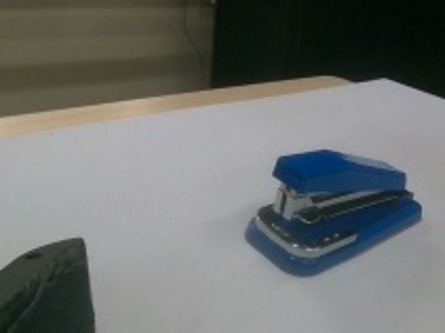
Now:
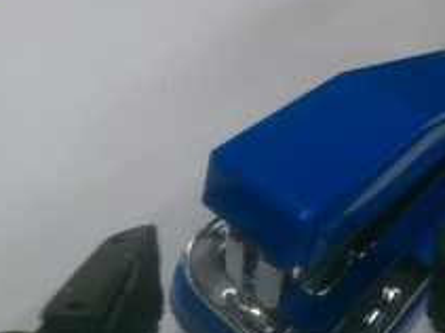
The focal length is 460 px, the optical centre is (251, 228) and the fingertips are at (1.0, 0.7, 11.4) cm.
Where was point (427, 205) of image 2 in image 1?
[362, 215]
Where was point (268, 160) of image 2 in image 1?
[297, 162]
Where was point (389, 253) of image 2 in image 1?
[341, 224]
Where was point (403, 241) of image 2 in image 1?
[349, 226]
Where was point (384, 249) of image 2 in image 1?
[339, 222]
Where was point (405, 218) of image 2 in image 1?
[350, 214]
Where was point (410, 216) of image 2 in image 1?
[353, 214]
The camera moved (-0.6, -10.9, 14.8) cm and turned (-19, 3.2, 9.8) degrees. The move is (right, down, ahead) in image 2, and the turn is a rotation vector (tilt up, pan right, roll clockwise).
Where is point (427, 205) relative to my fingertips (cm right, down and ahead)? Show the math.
In image 1: (362, 215)
Lens distortion: small
Without the rotation = (362, 215) rotated by (19, -3.2, -9.8) degrees = (325, 38)
Parallax in y = 38 − 205 = -167 px
Pixels from centre = 38 − 228 = -190 px
Depth = (focal length × move down − pixels from centre × move ahead) ÷ parallax = (460 × (-10.9) − (-190) × 14.8) ÷ (-167) = (-5014 − (-2812)) ÷ (-167) = -2202 ÷ (-167) = 13.2 cm
Right of the camera = (x − centre x) × depth ÷ focal length = (427 − 251) × 13.2 ÷ 460 = 5.1 cm
Down from the camera = (y − centre y) × depth ÷ focal length = (205 − 228) × 13.2 ÷ 460 = -0.7 cm
Offset = (right, down, depth) − fingertips = (5.1, -0.7, 13.2) − (1.0, 0.7, 11.4) = (4.1, -1.4, 1.8) cm
Between the fingers? no
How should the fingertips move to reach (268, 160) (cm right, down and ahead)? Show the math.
In image 1: (297, 162)
Lens distortion: small
Without the rotation = (297, 162) rotated by (19, -3.2, -9.8) degrees = (248, -12)
Parallax in y = -12 − 160 = -172 px
Pixels from centre = -12 − 228 = -240 px
Depth = (focal length × move down − pixels from centre × move ahead) ÷ parallax = (460 × (-10.9) − (-240) × 14.8) ÷ (-172) = (-5014 − (-3552)) ÷ (-172) = -1462 ÷ (-172) = 8.5 cm
Right of the camera = (x − centre x) × depth ÷ focal length = (268 − 251) × 8.5 ÷ 460 = 0.3 cm
Down from the camera = (y − centre y) × depth ÷ focal length = (160 − 228) × 8.5 ÷ 460 = -1.3 cm
Offset = (right, down, depth) − fingertips = (0.3, -1.3, 8.5) − (1.0, 0.7, 11.4) = (-0.7, -2.0, -2.9) cm
Between the fingers? no
